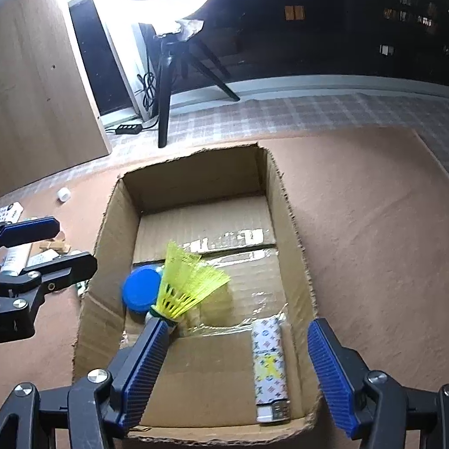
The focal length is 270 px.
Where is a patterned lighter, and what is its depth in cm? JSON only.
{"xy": [269, 370], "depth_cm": 17.5}
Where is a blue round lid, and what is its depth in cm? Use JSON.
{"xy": [141, 288], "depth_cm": 22.7}
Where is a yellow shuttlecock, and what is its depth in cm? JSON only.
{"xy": [187, 284], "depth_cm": 20.9}
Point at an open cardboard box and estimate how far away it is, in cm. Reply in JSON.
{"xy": [280, 194], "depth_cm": 22.1}
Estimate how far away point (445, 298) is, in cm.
19.5
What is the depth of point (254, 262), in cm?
24.4
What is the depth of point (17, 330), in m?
0.09
